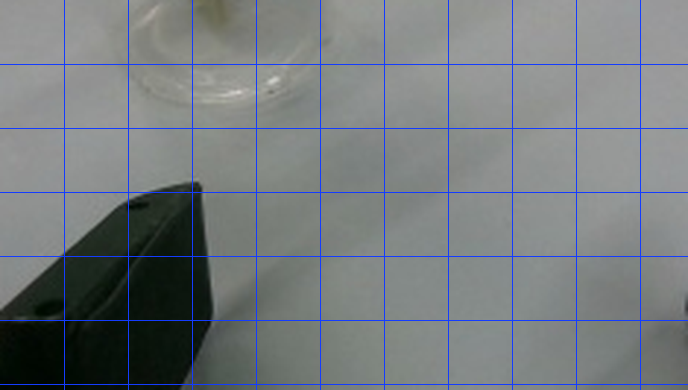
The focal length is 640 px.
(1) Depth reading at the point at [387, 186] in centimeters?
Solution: 12.3 centimeters
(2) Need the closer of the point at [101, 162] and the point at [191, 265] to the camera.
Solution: The point at [191, 265]
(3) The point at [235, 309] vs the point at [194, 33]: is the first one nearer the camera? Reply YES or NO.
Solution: YES
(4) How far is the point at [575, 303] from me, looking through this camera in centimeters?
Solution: 10.7 centimeters
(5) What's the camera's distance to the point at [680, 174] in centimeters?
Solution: 12.0 centimeters
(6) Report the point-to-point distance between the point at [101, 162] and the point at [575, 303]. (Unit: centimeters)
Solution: 9.5 centimeters
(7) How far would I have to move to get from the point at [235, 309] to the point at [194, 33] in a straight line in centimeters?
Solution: 7.0 centimeters
